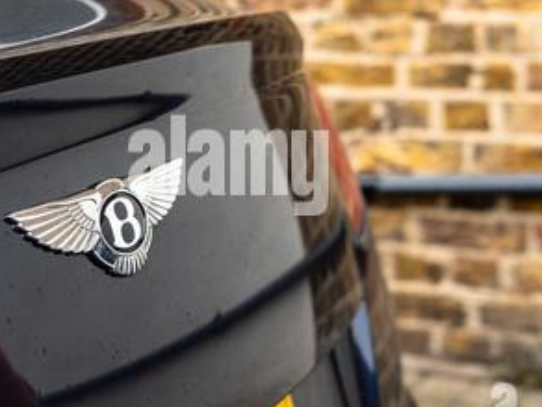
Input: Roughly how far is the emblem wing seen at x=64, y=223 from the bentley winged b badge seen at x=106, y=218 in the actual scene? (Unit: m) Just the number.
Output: 0.05
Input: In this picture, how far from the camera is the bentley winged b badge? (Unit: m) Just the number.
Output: 1.82
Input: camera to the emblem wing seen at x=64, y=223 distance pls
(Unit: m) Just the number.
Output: 1.80
